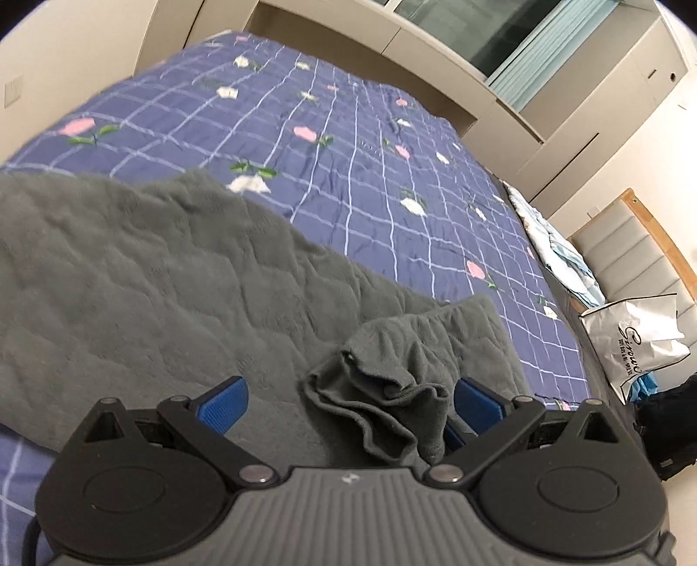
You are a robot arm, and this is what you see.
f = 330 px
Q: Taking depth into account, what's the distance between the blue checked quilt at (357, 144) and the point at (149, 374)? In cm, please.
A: Approximately 54.2 cm.
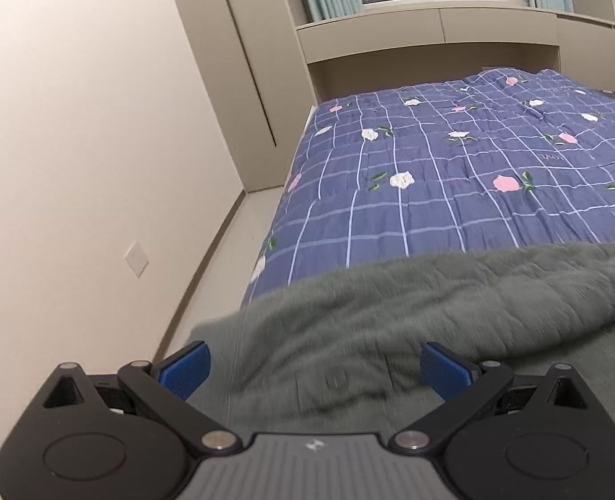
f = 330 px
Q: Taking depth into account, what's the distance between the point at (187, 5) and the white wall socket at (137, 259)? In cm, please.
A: Approximately 129.9 cm.
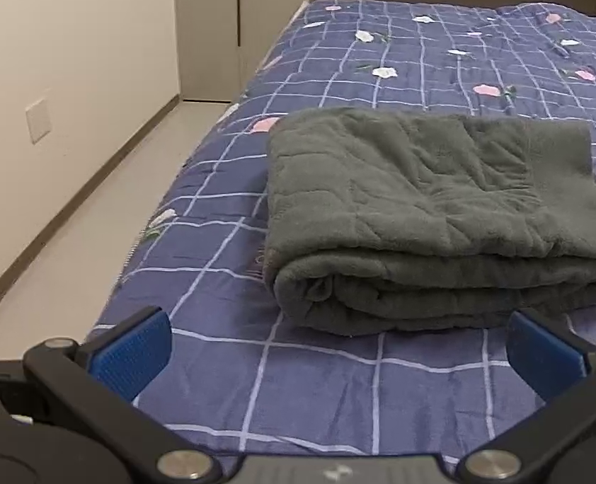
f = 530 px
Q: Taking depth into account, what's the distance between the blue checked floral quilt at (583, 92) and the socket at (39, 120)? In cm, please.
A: Approximately 125.8 cm.
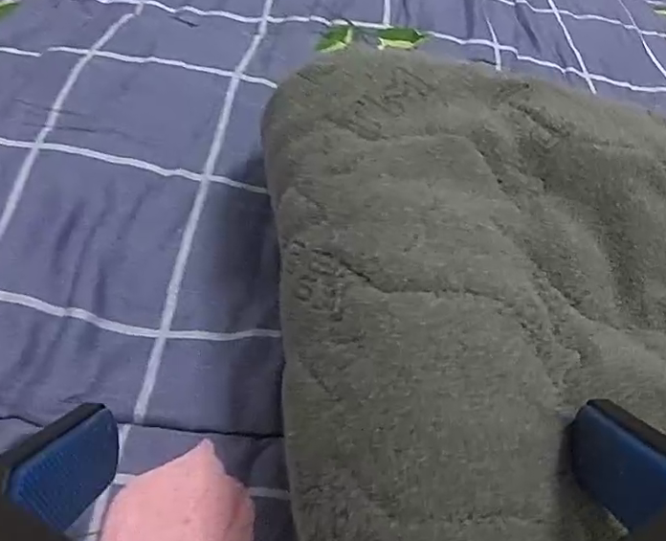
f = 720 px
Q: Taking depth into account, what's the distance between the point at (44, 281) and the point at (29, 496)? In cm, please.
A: Approximately 12.9 cm.
